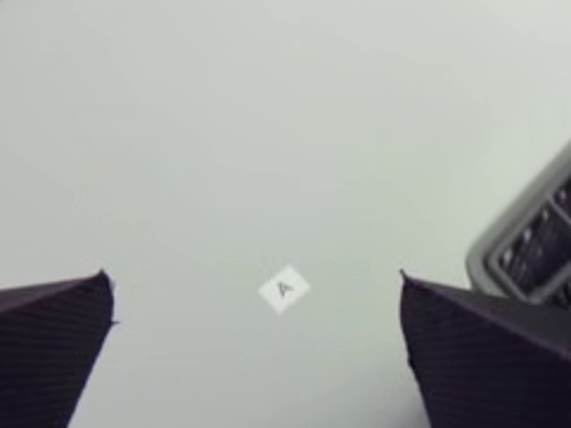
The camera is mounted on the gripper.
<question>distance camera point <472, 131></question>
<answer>roughly 0.256 m</answer>
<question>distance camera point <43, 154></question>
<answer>roughly 0.299 m</answer>
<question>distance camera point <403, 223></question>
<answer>roughly 0.240 m</answer>
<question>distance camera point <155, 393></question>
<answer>roughly 0.221 m</answer>
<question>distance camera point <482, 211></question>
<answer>roughly 0.235 m</answer>
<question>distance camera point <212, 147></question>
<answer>roughly 0.279 m</answer>
